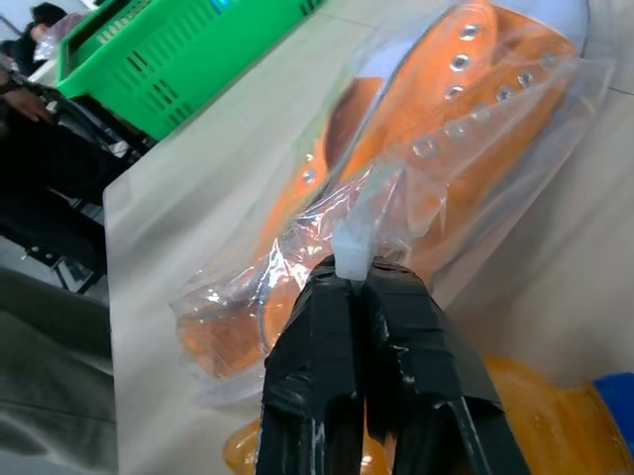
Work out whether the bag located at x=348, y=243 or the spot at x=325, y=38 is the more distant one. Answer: The spot at x=325, y=38
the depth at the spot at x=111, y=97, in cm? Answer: Around 48.3 cm
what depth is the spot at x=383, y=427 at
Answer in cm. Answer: Around 6.4 cm
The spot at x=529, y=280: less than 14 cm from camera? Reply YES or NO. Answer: NO
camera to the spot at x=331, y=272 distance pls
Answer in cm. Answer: Around 8.2 cm
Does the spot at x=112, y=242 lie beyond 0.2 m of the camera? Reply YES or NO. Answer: YES
